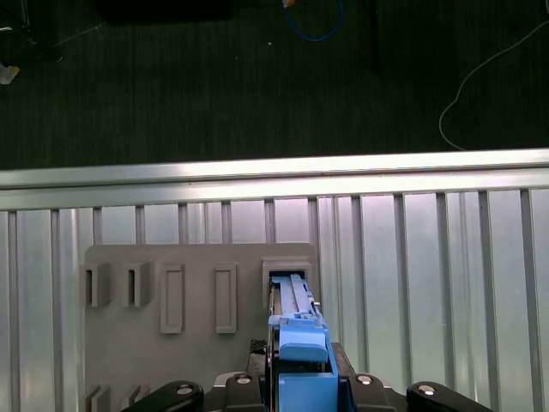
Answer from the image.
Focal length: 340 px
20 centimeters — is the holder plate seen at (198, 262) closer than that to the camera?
No.
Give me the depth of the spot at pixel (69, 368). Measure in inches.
Around 12.0 inches.
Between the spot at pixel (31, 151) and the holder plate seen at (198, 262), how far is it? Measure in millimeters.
I'd say 1138 millimeters.
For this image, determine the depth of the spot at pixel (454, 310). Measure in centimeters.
About 31.0 centimeters from the camera.
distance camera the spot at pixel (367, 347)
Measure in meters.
Somewhere near 0.307 meters.
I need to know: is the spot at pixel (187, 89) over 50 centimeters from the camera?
Yes.
